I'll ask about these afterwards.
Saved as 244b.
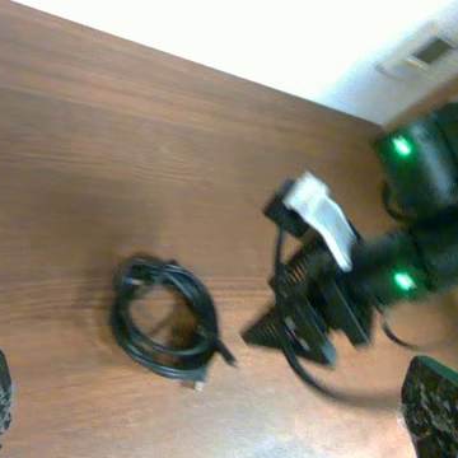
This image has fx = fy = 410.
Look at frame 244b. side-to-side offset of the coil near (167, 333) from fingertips left 54 mm
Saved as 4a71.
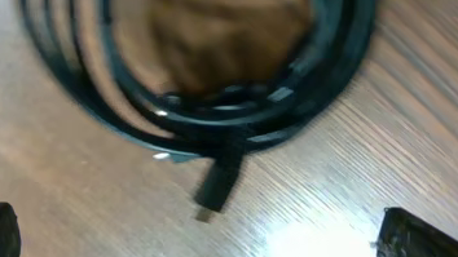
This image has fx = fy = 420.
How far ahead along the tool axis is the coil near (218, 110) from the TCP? 88 mm
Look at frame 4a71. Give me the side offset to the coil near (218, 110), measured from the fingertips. right 7 mm
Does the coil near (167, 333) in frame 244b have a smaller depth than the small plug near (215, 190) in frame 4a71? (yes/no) no
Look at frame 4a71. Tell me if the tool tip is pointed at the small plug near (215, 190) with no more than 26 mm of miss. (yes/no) no
